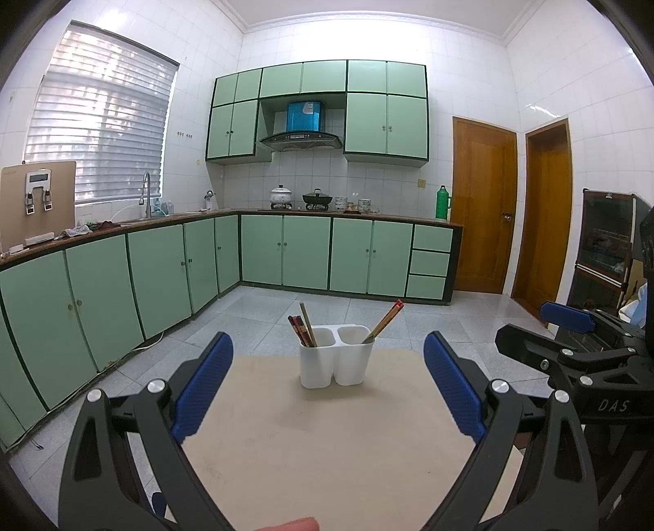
Of the point at (252,458) and the point at (375,152), the one nearer the lens is the point at (252,458).
With the tan bench at (327,449) set to zero depth, the point at (293,409) sits at 3.5 inches.
Between the point at (152,87) and the point at (408,433), the one that lies farther from the camera is the point at (152,87).
The range from the camera to the point at (415,236) is 84.7 inches.
The point at (182,337) appears at a camera distance of 57.9 inches.
